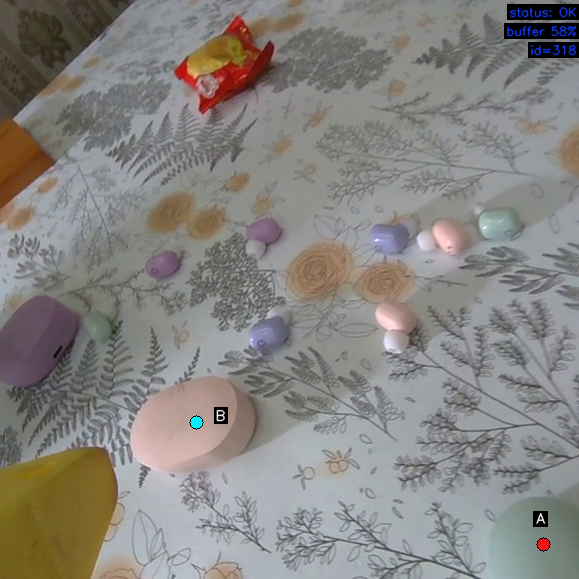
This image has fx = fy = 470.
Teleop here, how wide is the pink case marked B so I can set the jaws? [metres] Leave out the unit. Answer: 0.043
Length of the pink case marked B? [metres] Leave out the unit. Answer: 0.061
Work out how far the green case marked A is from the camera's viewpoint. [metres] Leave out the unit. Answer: 0.153
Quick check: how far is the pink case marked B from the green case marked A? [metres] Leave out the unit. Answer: 0.151
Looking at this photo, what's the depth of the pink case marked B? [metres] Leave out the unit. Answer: 0.219
